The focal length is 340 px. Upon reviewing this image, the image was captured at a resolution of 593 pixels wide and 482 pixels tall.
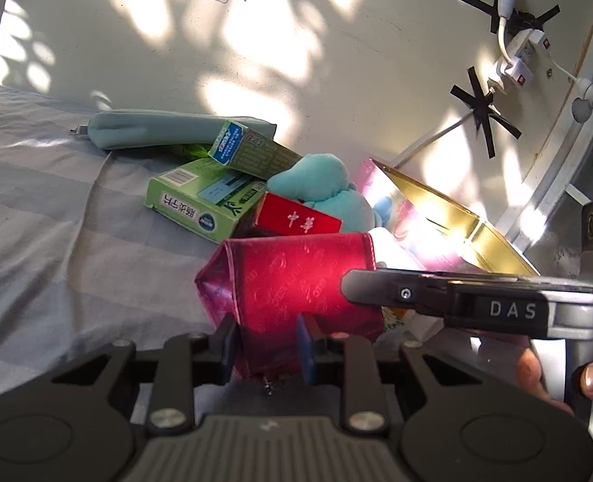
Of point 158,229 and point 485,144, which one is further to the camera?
point 485,144

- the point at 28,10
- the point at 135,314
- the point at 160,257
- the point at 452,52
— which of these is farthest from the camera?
the point at 452,52

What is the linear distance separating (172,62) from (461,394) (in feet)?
1.631

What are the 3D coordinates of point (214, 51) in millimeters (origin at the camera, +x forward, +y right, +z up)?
(414, -110, 269)

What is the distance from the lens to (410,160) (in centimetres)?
58.8

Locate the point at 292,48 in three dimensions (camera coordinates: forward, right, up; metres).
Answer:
(0.434, -0.001, 0.280)

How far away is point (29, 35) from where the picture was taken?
310 mm

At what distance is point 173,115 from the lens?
317mm

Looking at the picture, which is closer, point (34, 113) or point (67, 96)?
point (34, 113)

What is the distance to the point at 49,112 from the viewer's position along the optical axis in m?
0.329

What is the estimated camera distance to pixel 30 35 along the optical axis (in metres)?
0.311

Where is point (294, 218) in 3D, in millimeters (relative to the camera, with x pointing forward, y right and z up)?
(229, -1, 16)

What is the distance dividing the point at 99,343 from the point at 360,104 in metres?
0.498

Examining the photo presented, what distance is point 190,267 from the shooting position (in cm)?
22.8

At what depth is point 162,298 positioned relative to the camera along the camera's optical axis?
193 mm

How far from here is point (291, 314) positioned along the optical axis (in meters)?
0.153

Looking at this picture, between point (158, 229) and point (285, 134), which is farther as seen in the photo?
point (285, 134)

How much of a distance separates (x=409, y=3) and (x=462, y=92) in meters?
0.192

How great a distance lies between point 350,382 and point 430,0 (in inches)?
22.89

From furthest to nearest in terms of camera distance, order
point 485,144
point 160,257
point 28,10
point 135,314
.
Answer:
point 485,144 → point 28,10 → point 160,257 → point 135,314

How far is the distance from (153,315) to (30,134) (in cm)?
27.0

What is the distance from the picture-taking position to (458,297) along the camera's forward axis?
0.124 metres

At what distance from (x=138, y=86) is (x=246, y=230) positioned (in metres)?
0.323
